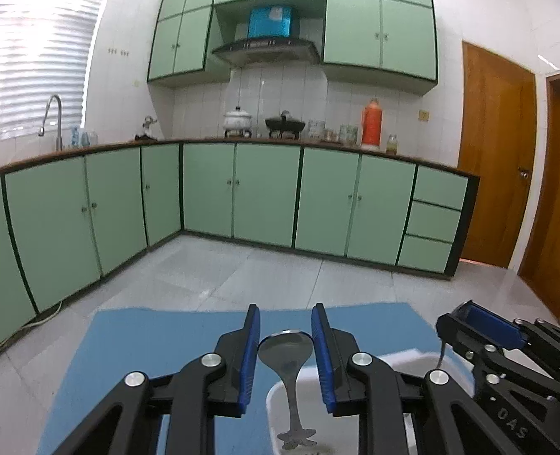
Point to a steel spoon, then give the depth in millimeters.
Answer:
(288, 356), 102 millimeters

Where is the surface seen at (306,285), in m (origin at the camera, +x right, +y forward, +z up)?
(0.150, 1.423, -0.330)

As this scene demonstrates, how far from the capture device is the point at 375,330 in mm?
363

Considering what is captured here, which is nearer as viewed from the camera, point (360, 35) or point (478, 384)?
point (478, 384)

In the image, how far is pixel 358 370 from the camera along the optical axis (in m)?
0.067

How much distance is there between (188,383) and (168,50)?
7.937 ft

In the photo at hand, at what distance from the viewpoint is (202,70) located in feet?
5.523

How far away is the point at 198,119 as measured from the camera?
222.8 cm

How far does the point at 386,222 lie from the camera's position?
1536mm

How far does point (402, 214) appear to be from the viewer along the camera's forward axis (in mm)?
1491

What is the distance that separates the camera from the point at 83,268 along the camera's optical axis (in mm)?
1068

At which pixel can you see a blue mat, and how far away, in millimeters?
(139,358), 268 millimeters

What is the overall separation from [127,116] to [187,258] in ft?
4.297

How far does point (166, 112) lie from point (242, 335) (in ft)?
8.638

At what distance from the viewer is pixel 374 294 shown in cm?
136.0

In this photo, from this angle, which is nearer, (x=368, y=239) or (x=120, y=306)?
(x=120, y=306)

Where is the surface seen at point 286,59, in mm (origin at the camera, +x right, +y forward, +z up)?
(44, 1745, 1358)

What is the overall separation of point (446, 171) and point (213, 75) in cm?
190.2
